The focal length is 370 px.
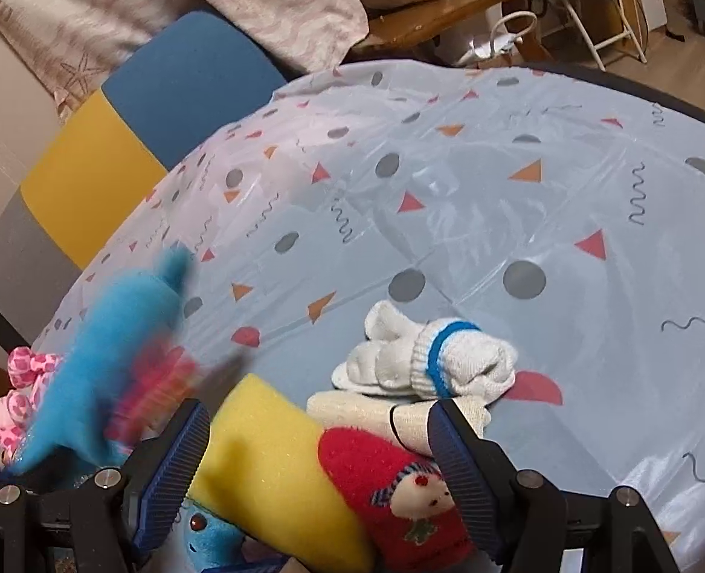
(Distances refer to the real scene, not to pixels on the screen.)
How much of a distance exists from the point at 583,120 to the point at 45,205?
1.161 m

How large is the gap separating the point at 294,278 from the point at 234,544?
0.251 m

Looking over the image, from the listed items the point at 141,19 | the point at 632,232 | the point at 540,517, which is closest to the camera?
the point at 540,517

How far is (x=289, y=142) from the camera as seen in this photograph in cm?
47.4

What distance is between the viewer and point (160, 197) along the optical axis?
712 millimetres

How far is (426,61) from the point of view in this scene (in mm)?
818

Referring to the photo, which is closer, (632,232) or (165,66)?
(632,232)

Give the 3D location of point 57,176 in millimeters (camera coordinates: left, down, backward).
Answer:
(776, -308, -730)

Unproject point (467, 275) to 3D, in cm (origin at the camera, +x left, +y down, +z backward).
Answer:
(-8.6, -0.8, -26.7)

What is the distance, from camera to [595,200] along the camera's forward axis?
24.6 cm

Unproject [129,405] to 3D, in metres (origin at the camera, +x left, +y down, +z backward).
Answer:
(0.117, 0.062, -0.163)

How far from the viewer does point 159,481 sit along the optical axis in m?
0.069

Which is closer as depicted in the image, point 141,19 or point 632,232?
point 632,232

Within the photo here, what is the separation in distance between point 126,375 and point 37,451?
0.071 metres

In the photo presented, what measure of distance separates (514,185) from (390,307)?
0.160 metres

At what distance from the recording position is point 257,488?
158 mm

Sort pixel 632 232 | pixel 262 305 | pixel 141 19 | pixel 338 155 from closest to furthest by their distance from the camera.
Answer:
pixel 632 232
pixel 262 305
pixel 338 155
pixel 141 19

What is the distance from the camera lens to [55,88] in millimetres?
743

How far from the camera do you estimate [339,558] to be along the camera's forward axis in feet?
0.468

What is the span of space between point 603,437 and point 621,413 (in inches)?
0.69

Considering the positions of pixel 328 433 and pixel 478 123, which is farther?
pixel 478 123

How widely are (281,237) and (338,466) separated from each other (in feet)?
0.978

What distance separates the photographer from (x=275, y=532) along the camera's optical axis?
147mm
